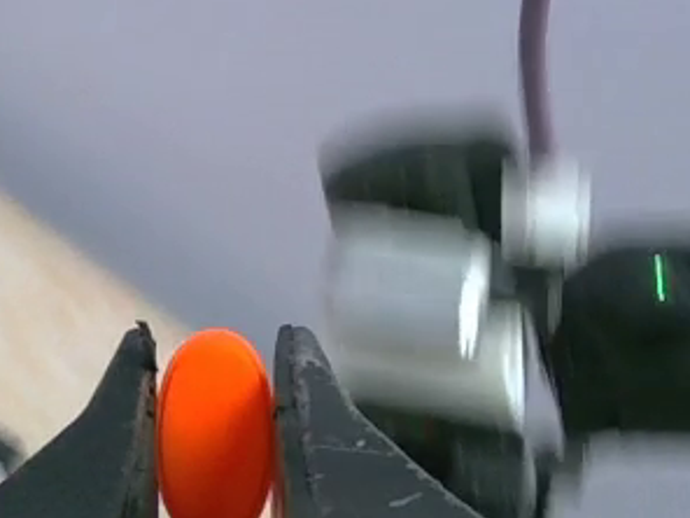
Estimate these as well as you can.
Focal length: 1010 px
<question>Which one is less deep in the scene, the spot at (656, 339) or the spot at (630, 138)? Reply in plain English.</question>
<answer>The nearer one is the spot at (656, 339).</answer>
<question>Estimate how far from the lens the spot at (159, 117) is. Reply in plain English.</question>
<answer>I'd say 79.3 centimeters.</answer>
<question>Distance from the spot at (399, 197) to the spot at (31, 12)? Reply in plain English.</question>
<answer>Roughly 55.7 centimeters in a straight line.</answer>
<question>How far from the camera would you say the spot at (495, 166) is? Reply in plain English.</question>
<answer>It's 33.8 centimeters away.</answer>
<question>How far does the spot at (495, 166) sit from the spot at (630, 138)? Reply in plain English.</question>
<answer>About 41.9 centimeters apart.</answer>
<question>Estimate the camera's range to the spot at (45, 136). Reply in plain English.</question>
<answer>Depth: 81.8 centimeters.</answer>
